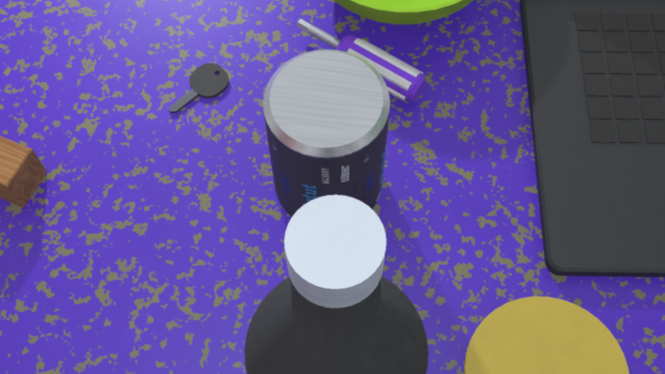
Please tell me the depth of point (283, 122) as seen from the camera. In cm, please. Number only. 49.6
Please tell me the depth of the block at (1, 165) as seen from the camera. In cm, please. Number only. 57.0
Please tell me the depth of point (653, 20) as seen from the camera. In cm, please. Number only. 64.6
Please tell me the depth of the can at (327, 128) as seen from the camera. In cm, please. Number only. 49.4
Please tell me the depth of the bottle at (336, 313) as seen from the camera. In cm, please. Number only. 27.1
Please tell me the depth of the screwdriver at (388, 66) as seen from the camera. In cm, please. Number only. 61.6
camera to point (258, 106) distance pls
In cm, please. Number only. 63.0
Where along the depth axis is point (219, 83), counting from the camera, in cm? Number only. 63.5
